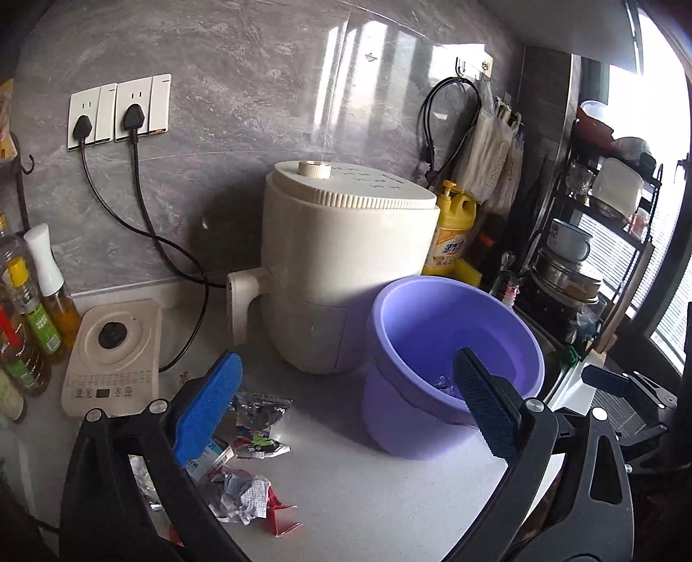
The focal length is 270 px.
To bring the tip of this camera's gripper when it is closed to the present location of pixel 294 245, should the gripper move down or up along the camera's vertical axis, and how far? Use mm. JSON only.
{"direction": "up", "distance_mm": 67}

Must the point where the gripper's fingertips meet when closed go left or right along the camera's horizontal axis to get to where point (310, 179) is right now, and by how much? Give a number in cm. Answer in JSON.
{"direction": "left", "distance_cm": 3.6}

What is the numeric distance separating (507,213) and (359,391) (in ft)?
2.016

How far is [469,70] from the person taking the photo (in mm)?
434

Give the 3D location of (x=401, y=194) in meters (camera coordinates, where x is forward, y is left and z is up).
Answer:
(0.278, -0.062, 0.091)

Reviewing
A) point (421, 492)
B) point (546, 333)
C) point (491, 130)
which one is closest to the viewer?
point (421, 492)

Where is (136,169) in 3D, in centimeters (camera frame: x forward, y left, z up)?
(27.1, 29.9, 15.5)

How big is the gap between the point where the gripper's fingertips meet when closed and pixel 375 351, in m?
0.093

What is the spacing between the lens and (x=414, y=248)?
30.1 cm

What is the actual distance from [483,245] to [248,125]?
2.200ft

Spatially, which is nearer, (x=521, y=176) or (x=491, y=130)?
(x=491, y=130)

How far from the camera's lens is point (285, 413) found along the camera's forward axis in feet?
0.987

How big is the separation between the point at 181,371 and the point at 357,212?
320mm

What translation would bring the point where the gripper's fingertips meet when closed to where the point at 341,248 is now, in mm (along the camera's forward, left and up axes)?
(123, 3, 62)

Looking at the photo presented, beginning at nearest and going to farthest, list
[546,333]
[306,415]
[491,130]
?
[306,415]
[491,130]
[546,333]

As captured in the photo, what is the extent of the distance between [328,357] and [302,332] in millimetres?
51

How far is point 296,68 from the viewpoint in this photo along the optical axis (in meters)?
0.313

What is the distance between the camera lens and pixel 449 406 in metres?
0.165

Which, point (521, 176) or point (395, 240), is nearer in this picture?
point (395, 240)

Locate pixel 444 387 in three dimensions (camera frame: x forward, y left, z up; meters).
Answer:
(0.327, -0.136, -0.151)

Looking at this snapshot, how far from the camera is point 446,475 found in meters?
0.246

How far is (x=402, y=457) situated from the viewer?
0.261 meters

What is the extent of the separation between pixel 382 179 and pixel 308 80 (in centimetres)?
21.0

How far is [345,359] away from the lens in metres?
0.343

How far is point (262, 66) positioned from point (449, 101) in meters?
0.405

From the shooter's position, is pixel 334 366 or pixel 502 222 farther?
pixel 502 222

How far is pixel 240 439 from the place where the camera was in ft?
0.726
